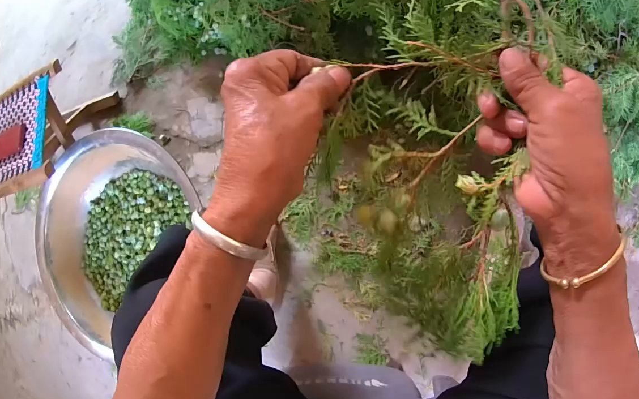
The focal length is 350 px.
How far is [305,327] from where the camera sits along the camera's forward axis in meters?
0.68

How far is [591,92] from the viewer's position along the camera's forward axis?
0.483ft

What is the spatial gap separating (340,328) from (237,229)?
540 millimetres

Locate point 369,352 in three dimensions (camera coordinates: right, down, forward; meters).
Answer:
(0.096, 0.313, 0.661)

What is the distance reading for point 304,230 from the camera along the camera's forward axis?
0.68m

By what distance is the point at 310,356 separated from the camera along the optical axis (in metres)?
0.68

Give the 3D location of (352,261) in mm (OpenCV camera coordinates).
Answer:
(64, 122, 673)

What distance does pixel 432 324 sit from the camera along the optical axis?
1.004 ft

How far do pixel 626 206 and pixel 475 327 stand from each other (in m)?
0.72

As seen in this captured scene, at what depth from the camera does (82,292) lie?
65.9cm

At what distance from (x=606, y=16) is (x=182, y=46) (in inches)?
33.74

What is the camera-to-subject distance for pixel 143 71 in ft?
2.41

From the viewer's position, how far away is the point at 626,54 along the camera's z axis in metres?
0.34

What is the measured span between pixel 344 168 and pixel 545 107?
1.755 ft

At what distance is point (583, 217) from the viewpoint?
5.70 inches

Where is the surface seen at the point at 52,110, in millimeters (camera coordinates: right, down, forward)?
(-606, -201, 591)
